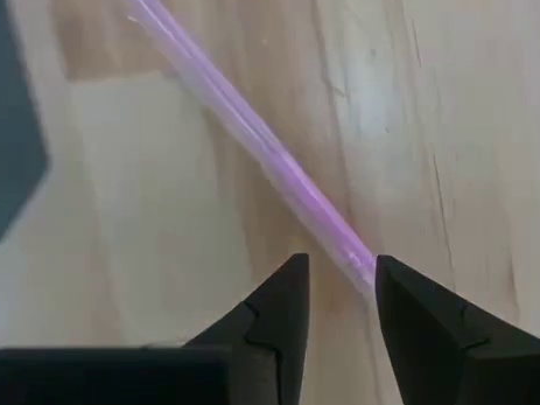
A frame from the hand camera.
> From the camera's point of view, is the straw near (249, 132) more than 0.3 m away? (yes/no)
no
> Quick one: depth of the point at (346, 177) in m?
0.124 m or so.
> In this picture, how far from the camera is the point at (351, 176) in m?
Close to 0.124 m.
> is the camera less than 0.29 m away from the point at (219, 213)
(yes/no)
yes
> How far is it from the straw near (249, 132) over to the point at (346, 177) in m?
Somewhere around 0.035 m.
